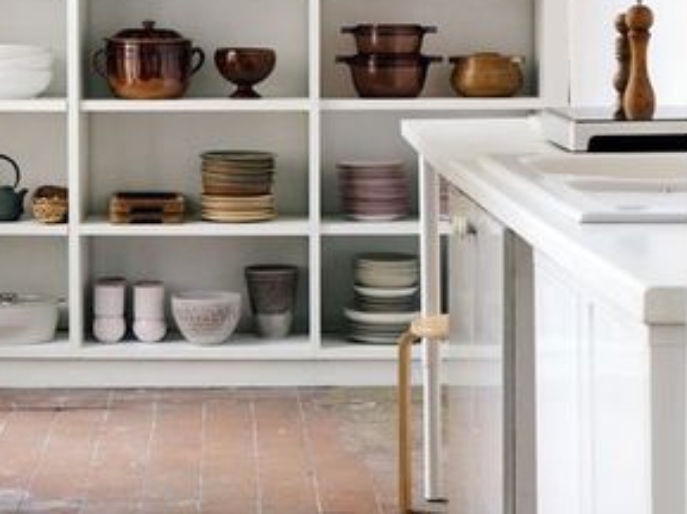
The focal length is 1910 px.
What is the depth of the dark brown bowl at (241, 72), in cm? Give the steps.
Endpoints: (214, 64), (276, 64)
Physical span ≈ 18.5 cm
Span in the image = 276 - 214 = 62 px
Distance = focal length * physical span / span in the image = 1910 * 18.5 / 62 = 569.9 cm
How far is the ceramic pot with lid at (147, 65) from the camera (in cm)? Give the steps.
Endpoints: (90, 59), (204, 59)
Physical span ≈ 33.4 cm
Span in the image = 204 - 90 = 114 px
Distance = focal length * physical span / span in the image = 1910 * 33.4 / 114 = 559.6 cm
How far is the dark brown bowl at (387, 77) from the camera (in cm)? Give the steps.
Endpoints: (337, 64), (438, 64)
Physical span ≈ 29.4 cm
Span in the image = 438 - 337 = 101 px
Distance = focal length * physical span / span in the image = 1910 * 29.4 / 101 = 556.0 cm
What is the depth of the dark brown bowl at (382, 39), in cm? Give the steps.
Endpoints: (340, 31), (436, 31)
Physical span ≈ 28.2 cm
Span in the image = 436 - 340 = 96 px
Distance = focal length * physical span / span in the image = 1910 * 28.2 / 96 = 561.1 cm
